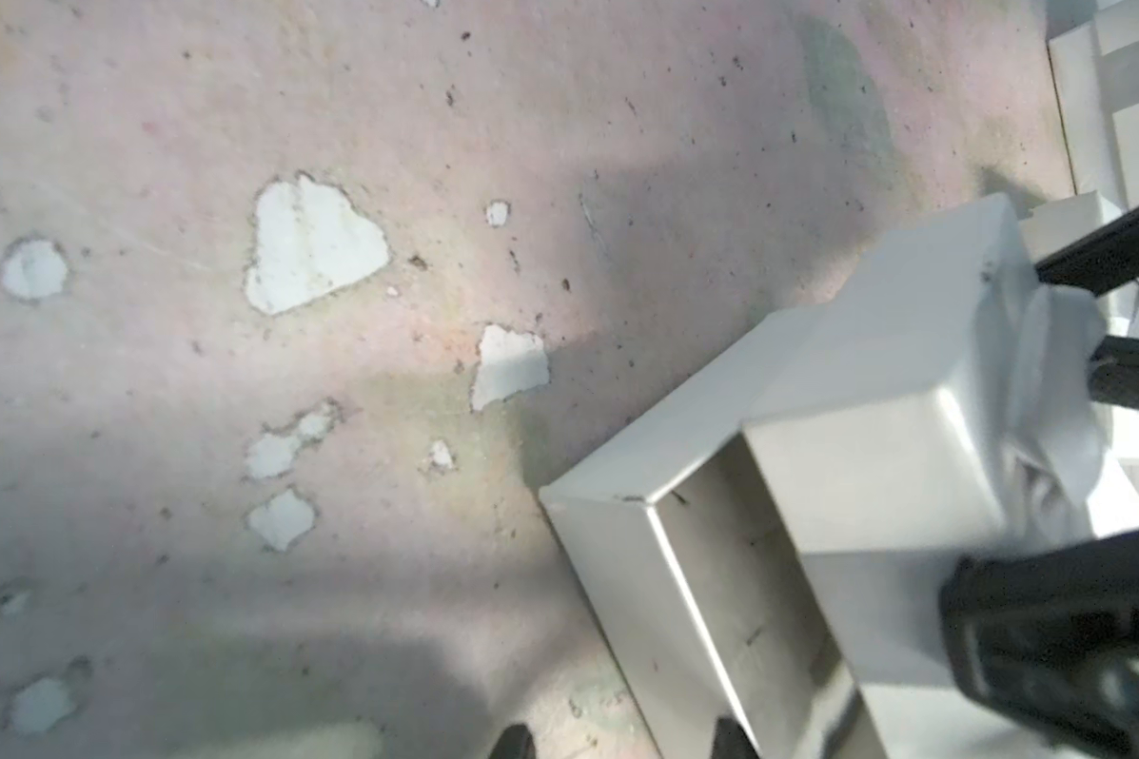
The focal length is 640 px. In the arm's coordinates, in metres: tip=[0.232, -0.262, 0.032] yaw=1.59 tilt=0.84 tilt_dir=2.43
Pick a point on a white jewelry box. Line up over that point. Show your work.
White jewelry box: at (620, 547)
Spot straight below the gripper: (559, 694)
Offset right in the image: about 0.000 m
Offset up in the image: about 0.025 m
Image right, in the arm's axes = (cos(yaw), sin(yaw)) = (cos(1.59), sin(1.59)) = (-0.019, 1.000)
Image up, in the arm's axes = (-sin(yaw), cos(yaw)) = (-1.000, -0.019)
Move = offset right * image right + offset up * image up = 0.000 * (-0.019, 1.000) + 0.025 * (-1.000, -0.019) = (-0.025, 0.000) m
Target = tip + move = (0.232, -0.262) + (-0.025, 0.000) = (0.207, -0.262) m
Length of the move = sqrt((-0.025)^2 + 0.000^2) = 0.025 m
Lined up to begin with (within 0.02 m)? 0.025 >= 0.02, so no
